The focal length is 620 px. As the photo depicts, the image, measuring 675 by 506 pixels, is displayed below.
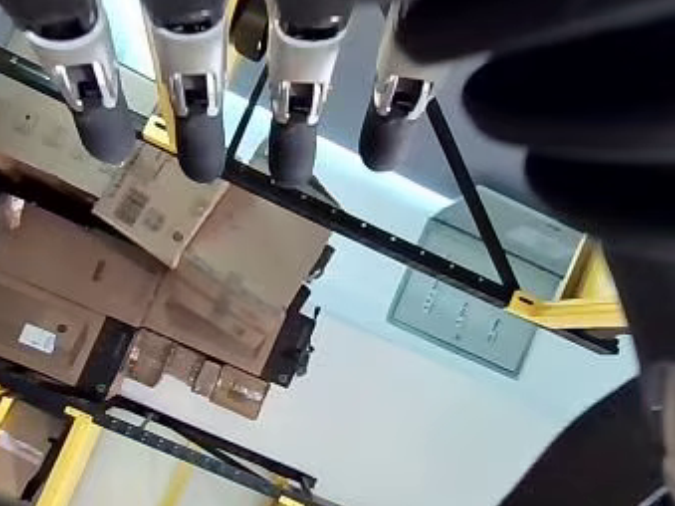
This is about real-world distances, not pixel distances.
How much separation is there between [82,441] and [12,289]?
1.736ft

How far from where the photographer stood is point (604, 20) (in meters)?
0.08

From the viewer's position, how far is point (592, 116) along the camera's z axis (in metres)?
0.09

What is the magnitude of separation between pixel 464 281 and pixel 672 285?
943 millimetres

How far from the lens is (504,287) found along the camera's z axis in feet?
3.33

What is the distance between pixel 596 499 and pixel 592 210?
4.08 inches

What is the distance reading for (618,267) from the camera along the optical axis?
10.2 cm

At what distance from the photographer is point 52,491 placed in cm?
172.0

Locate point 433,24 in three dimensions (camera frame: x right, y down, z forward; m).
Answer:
(0.012, -0.029, 0.087)

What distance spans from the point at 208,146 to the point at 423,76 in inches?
2.22

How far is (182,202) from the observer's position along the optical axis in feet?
5.04

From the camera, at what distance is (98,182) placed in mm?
1540

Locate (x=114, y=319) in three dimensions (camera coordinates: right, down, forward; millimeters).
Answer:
(-713, 214, 1910)

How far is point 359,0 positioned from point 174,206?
1.50m

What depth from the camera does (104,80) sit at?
139 mm

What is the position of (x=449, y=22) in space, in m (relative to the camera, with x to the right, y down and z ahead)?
(0.014, -0.028, 0.086)

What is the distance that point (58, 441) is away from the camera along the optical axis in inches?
70.82

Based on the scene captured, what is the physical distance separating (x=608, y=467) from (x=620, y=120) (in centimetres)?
11.9
